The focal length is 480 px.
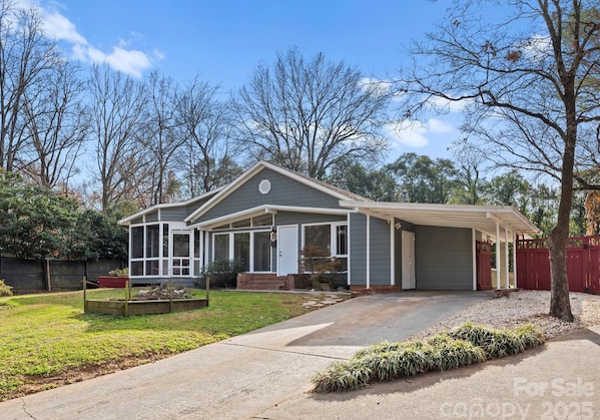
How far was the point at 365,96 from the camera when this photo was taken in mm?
33606

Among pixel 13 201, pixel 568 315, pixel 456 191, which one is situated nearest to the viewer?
pixel 568 315

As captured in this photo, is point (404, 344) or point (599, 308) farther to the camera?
point (599, 308)

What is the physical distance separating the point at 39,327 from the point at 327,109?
27.6m

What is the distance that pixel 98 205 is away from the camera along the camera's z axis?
35.1 metres

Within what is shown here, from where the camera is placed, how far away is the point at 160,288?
1282 cm

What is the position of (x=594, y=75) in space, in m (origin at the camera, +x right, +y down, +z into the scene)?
(6.43, -2.93, 10.64)

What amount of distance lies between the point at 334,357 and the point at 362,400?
202 centimetres

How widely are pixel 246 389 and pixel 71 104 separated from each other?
92.7 feet

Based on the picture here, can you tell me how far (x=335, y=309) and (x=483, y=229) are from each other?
300 inches

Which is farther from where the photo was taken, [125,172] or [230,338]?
[125,172]

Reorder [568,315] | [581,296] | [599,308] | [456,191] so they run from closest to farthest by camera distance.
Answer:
[568,315], [599,308], [581,296], [456,191]

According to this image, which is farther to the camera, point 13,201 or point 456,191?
point 456,191

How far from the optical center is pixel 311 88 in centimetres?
3446

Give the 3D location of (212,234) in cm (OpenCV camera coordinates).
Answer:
(-363, 100, 2014)

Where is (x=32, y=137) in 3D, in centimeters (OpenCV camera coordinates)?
(-1569, -423, 2830)

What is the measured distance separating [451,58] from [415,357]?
21.8ft

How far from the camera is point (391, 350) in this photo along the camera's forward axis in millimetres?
6374

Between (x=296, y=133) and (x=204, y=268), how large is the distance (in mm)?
17915

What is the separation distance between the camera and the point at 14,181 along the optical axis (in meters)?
20.6

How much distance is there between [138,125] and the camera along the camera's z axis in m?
32.2

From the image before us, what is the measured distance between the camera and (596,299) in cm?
1240

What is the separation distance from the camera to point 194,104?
33.7 meters
